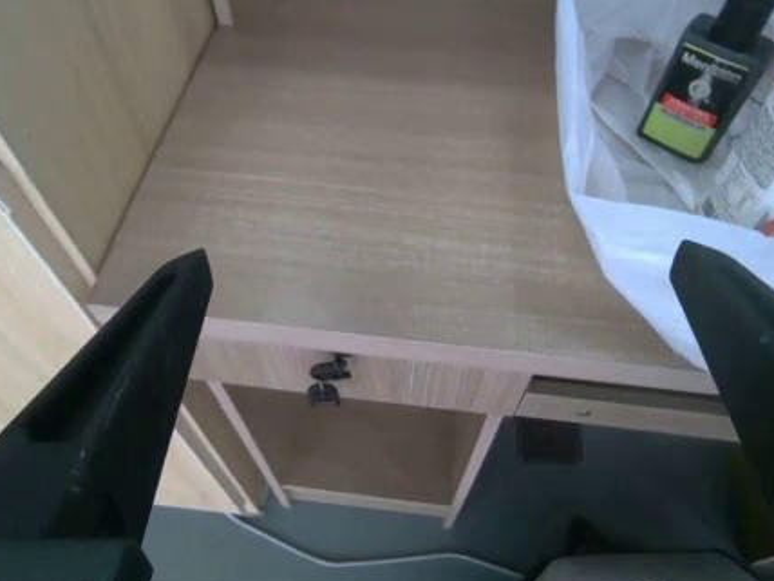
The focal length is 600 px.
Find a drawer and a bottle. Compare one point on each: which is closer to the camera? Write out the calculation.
Drawer: at (613, 406), depth ≈ 48.7 cm
Bottle: at (722, 55), depth ≈ 42.0 cm
Comparison: 42.0 < 48.7
Closer to the camera: bottle
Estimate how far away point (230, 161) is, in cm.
48.2
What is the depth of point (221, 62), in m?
0.554
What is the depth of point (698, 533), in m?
1.015
